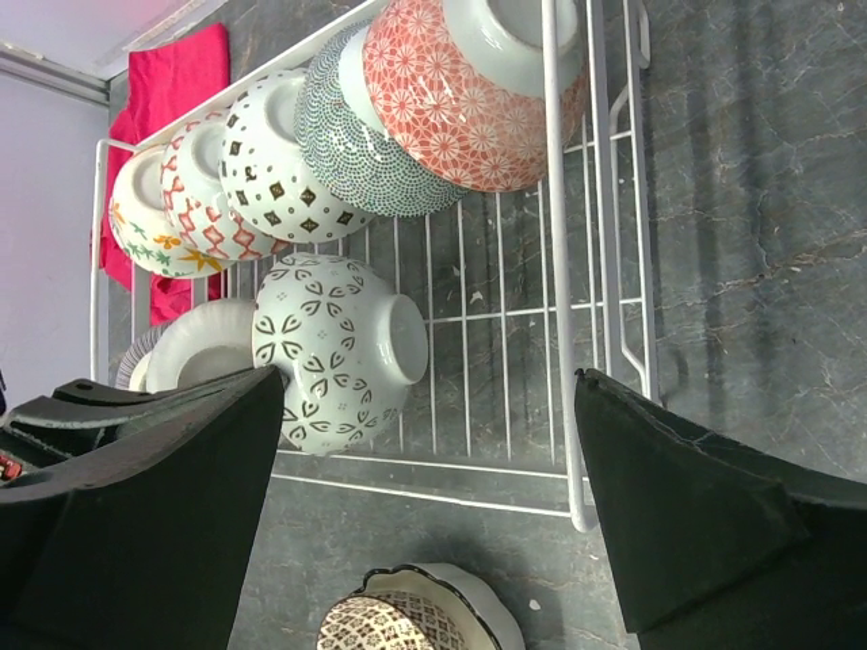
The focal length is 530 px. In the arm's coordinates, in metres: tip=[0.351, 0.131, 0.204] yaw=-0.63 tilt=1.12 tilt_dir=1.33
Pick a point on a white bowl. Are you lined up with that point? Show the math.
White bowl: pixel (332, 325)
Spot straight below the gripper: (634, 380)
Offset right in the picture ≈ -0.102 m
Offset up in the picture ≈ 0.027 m
Picture right, in the arm's axes = (cos(yaw), sin(yaw)) = (cos(-0.63), sin(-0.63)) = (0.808, -0.589)
Picture up, in the arm's axes = (-sin(yaw), cos(yaw)) = (0.589, 0.808)
Move = offset right × picture right + offset up × picture up = -0.102 × (0.808, -0.589) + 0.027 × (0.589, 0.808) = (-0.067, 0.082) m
New position = tip + move = (0.351, 0.131) + (-0.067, 0.082) = (0.284, 0.213) m
Distance to move = √((-0.067)² + 0.082²) = 0.106 m
Lined up (within 0.02 m)? 0.106 ≥ 0.02, so no
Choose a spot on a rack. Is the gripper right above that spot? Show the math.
Rack: pixel (497, 459)
Spot straight below the gripper: (634, 380)
Offset right in the picture ≈ -0.091 m
Offset up in the picture ≈ -0.053 m
Picture right, in the arm's axes = (cos(yaw), sin(yaw)) = (cos(-0.63), sin(-0.63)) = (0.808, -0.589)
Picture up, in the arm's axes = (-sin(yaw), cos(yaw)) = (0.589, 0.808)
Move = offset right × picture right + offset up × picture up = -0.091 × (0.808, -0.589) + (-0.053) × (0.589, 0.808) = (-0.105, 0.011) m
New position = tip + move = (0.351, 0.131) + (-0.105, 0.011) = (0.246, 0.142) m
Distance to move = √((-0.105)² + 0.011²) = 0.106 m
Lined up (within 0.02 m)? 0.106 ≥ 0.02, so no
